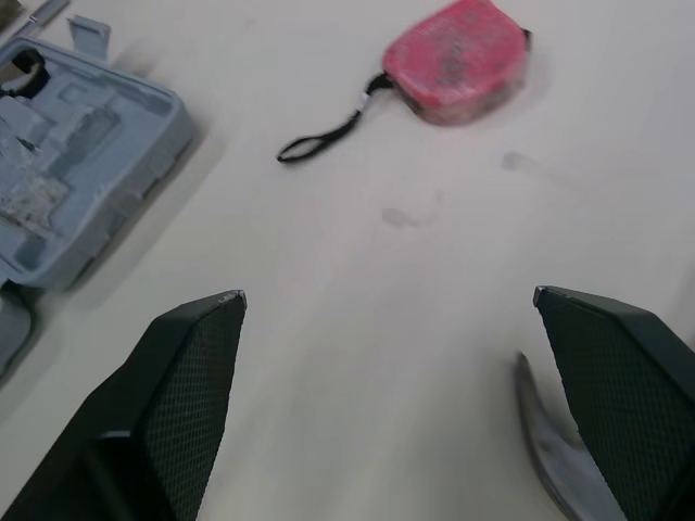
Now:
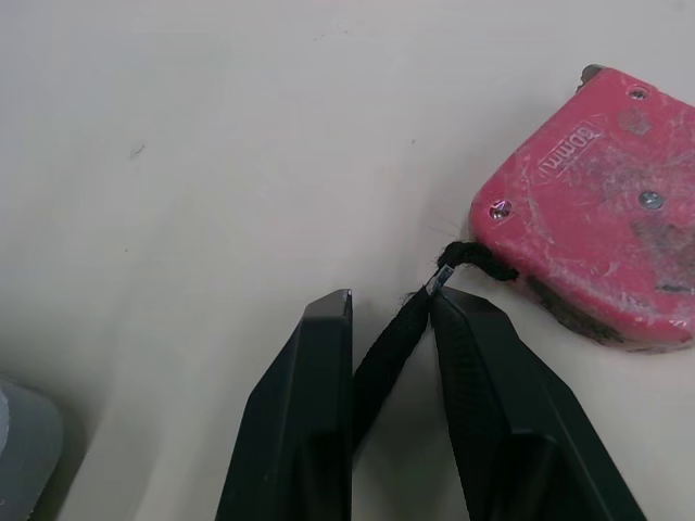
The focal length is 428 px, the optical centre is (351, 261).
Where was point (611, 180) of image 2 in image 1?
[444, 41]
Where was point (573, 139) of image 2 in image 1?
[438, 22]
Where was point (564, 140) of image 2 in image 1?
[433, 22]
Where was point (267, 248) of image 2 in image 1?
[295, 73]
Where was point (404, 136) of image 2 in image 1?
[379, 25]
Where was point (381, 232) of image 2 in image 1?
[349, 70]
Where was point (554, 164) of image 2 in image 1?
[424, 33]
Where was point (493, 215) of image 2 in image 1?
[386, 53]
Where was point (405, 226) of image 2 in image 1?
[362, 68]
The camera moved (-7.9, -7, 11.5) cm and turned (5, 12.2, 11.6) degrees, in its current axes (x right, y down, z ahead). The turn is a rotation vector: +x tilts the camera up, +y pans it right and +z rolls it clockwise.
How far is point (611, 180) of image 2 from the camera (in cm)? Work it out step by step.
Same point in image 1: (444, 41)
Lens distortion: small
With the camera's turn undone = (444, 41) rotated by (-5, -12.2, -11.6) degrees = (310, 84)
Parallax in x = 310 - 611 = -301 px
Pixels from centre = 310 - 351 = -41 px
Depth = (focal length * move right - pixels from centre * move ahead) / parallax = (428 * (-7.9) - (-41) * 11.5) / (-301) = (-3381.2 - (-471.5)) / (-301) = -2909.7 / (-301) = 9.7 cm
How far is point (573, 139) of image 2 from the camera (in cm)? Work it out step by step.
Same point in image 1: (438, 22)
Lens distortion: small
With the camera's turn undone = (438, 22) rotated by (-5, -12.2, -11.6) degrees = (301, 68)
Parallax in x = 301 - 573 = -272 px
Pixels from centre = 301 - 351 = -50 px
Depth = (focal length * move right - pixels from centre * move ahead) / parallax = (428 * (-7.9) - (-50) * 11.5) / (-272) = (-3381.2 - (-575)) / (-272) = -2806.2 / (-272) = 10.3 cm
